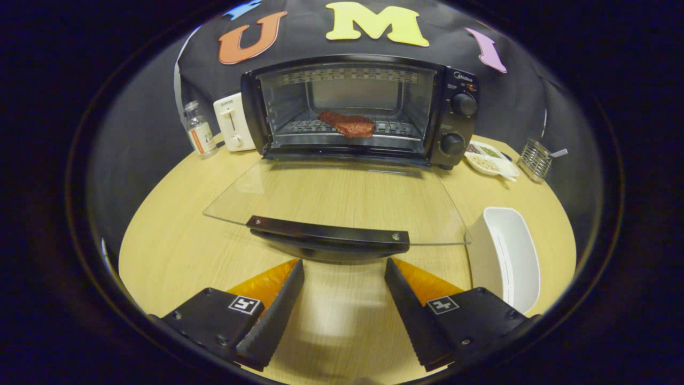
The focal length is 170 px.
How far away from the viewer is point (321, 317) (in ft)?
0.325

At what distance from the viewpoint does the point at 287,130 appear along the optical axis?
28.1cm

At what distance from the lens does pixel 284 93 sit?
0.861 ft

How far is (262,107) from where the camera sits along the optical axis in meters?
0.213

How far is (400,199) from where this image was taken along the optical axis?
212 mm

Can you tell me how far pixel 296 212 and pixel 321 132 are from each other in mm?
149

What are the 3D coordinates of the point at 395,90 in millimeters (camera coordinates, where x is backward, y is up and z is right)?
(-346, 306, 124)

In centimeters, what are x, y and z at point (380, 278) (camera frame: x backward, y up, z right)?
(-13.0, -8.3, 2.9)

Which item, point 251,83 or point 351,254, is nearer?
point 351,254

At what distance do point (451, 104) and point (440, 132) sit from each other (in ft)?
0.172

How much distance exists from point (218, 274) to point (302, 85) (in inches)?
18.17

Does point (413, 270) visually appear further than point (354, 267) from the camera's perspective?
No

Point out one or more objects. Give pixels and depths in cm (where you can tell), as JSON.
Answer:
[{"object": "round wooden table", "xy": [171, 251]}, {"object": "wire holder", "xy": [534, 159]}, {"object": "white rectangular dish", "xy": [507, 256]}, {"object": "black handle", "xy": [328, 236], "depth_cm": 12.0}, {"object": "small white toaster", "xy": [233, 122], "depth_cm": 27.8}, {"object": "glass bottle", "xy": [199, 130]}]

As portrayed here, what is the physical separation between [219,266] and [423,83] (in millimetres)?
396

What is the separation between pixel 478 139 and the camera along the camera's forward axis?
39.0 cm

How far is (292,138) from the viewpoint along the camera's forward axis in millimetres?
264

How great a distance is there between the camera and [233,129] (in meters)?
0.290

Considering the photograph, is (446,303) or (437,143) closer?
(446,303)
